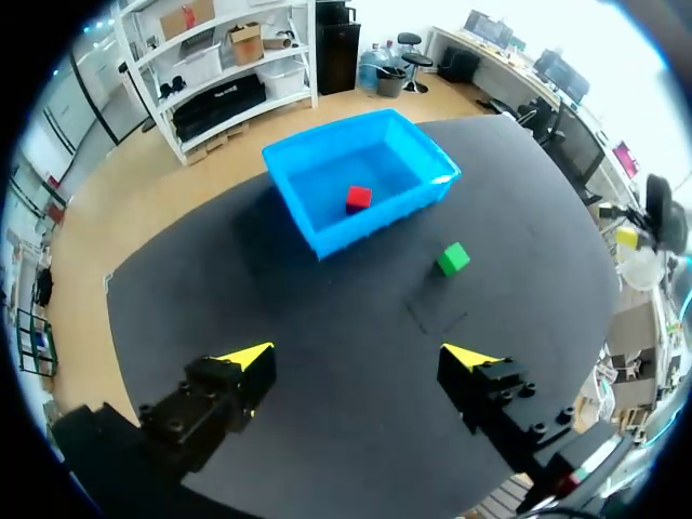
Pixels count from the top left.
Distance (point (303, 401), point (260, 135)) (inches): 65.4
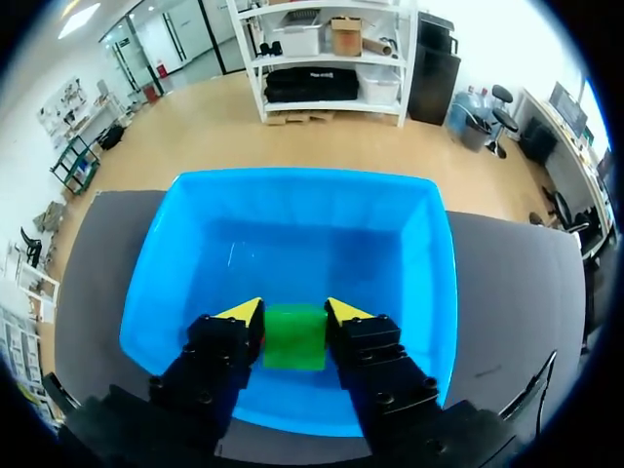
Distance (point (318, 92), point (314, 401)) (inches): 64.2
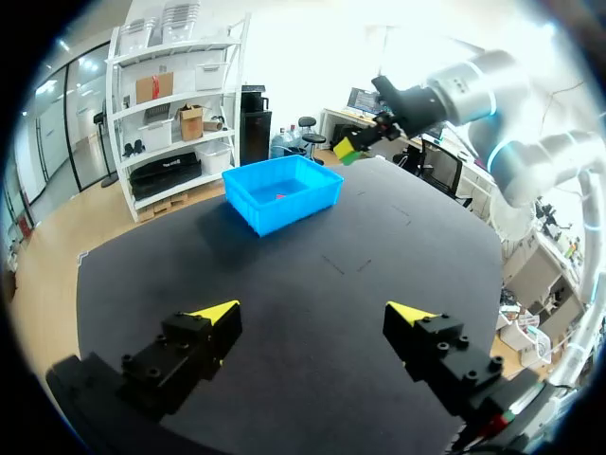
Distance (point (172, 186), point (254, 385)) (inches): 71.9
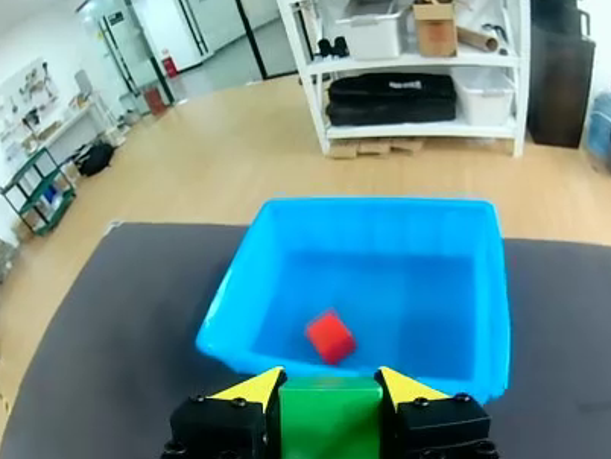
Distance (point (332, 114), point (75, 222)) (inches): 98.3
